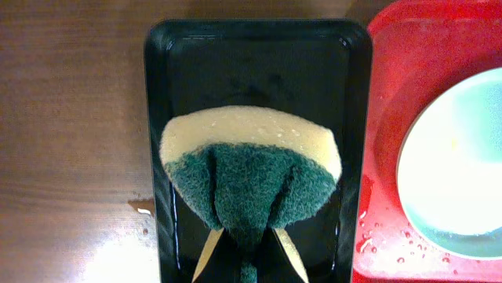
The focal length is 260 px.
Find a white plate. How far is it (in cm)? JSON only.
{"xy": [450, 156], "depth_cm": 25.4}
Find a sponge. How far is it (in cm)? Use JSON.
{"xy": [249, 158], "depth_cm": 7.8}
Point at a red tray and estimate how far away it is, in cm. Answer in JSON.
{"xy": [436, 36], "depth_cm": 23.5}
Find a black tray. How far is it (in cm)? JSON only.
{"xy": [290, 66], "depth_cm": 24.4}
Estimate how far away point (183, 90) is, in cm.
25.2
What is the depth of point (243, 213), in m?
0.08
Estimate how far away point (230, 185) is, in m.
0.08
